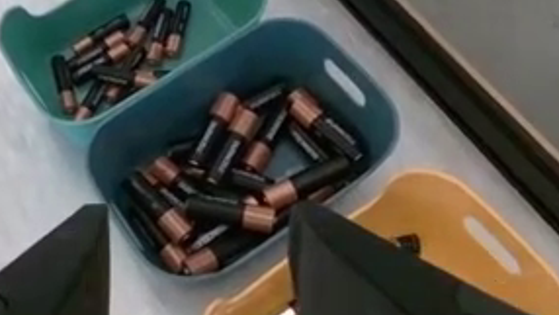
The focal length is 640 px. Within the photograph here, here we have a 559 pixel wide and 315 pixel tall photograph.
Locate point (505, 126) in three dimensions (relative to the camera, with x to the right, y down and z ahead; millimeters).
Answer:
(126, -19, 399)

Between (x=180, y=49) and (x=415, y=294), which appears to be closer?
(x=415, y=294)

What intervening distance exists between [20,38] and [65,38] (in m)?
0.038

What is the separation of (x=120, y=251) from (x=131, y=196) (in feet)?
0.114

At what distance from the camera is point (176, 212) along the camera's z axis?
1.155 ft

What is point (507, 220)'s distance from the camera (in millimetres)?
386

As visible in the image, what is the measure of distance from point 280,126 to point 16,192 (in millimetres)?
169

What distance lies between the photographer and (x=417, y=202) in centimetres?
34.7

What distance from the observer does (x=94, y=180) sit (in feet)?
1.068

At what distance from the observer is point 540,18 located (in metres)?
1.470

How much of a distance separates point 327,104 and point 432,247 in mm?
98

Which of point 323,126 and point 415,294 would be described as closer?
point 415,294

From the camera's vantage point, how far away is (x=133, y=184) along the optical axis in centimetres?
35.8

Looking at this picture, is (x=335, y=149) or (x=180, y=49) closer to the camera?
(x=335, y=149)

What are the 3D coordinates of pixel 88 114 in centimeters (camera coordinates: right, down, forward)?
(-12.2, -2.7, 39.2)

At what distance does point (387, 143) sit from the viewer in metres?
0.347

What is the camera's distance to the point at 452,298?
0.077 meters

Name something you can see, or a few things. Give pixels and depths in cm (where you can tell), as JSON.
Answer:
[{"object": "orange bin", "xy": [456, 269]}, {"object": "blue bin", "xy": [301, 92], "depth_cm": 39.2}, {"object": "teal bin", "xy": [137, 2], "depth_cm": 42.9}]
